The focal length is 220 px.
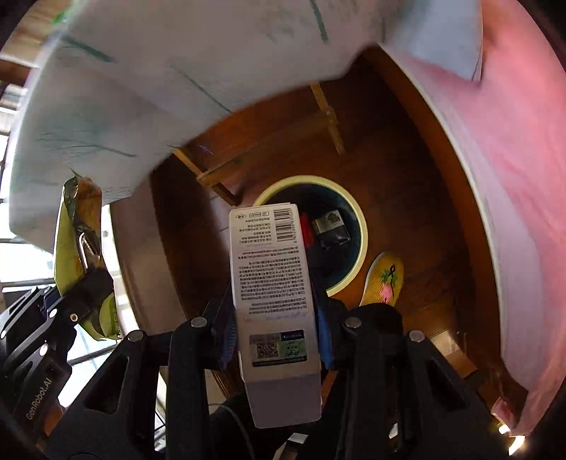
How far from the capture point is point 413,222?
53.2cm

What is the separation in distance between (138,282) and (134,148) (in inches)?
22.53

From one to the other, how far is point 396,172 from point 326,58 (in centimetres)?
52.0

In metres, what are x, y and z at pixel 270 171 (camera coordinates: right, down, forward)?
(-0.025, -0.161, 0.681)

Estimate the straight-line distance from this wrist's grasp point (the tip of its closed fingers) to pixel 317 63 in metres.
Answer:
0.166

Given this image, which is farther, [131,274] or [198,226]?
[198,226]

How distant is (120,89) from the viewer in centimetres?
9.5

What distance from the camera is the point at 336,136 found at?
1.704 feet

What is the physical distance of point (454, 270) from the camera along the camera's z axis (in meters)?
0.475

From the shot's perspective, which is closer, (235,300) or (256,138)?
(235,300)

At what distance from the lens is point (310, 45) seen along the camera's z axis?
11.8cm

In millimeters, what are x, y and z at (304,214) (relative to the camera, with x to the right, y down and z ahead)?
(68, -18, 549)

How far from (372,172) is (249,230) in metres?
0.580

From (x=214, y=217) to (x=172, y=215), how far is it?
0.698ft

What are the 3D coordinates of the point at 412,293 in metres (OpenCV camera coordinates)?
(0.392, 0.209, 0.519)

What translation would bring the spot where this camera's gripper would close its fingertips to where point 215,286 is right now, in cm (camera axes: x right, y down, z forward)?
(-22.8, 20.0, 61.5)

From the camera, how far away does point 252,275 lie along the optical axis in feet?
0.293

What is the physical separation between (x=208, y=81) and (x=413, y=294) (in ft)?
2.203

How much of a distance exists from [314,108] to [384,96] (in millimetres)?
247

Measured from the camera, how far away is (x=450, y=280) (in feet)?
1.567

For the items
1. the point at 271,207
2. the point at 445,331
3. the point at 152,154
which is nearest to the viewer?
the point at 271,207

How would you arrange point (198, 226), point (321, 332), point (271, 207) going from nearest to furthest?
1. point (321, 332)
2. point (271, 207)
3. point (198, 226)

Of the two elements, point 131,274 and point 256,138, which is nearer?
point 131,274

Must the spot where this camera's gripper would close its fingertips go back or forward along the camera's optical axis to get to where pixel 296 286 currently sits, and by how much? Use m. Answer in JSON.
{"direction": "back", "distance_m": 0.043}

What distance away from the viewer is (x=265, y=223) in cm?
9.9

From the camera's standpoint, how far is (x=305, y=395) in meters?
0.070

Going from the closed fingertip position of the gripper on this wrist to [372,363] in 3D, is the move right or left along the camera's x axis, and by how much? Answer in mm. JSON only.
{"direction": "right", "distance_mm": 28}
